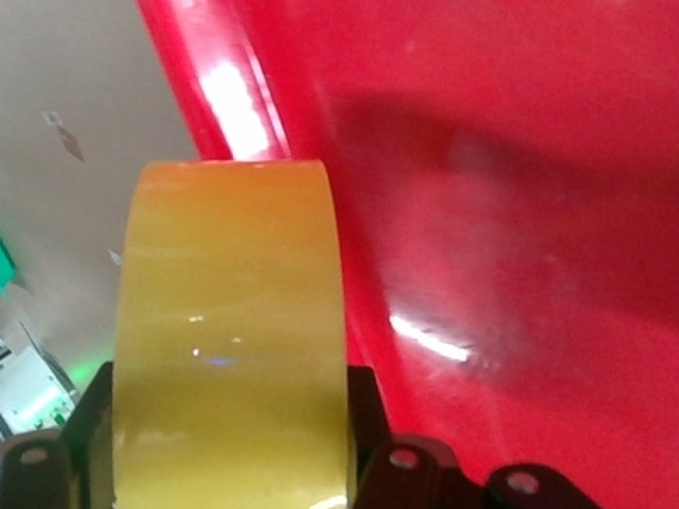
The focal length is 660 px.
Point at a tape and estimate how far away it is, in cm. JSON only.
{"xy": [230, 327], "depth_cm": 13.1}
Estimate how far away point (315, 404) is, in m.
0.127
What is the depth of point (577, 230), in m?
0.186
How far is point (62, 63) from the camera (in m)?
0.428
